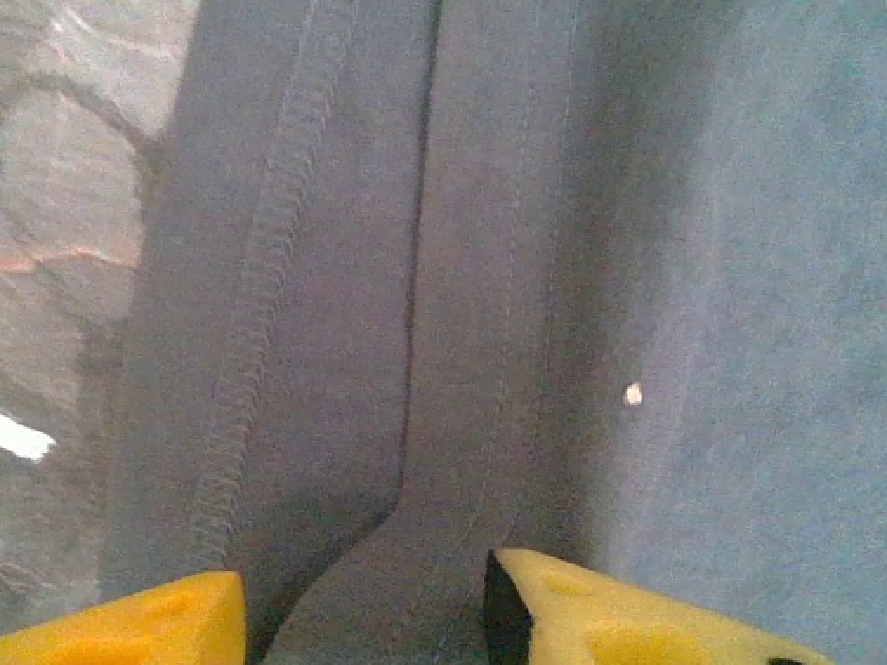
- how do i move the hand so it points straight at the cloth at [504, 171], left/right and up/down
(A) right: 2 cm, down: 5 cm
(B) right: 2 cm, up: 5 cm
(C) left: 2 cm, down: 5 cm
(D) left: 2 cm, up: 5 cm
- B
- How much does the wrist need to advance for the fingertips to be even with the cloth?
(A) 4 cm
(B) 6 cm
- A
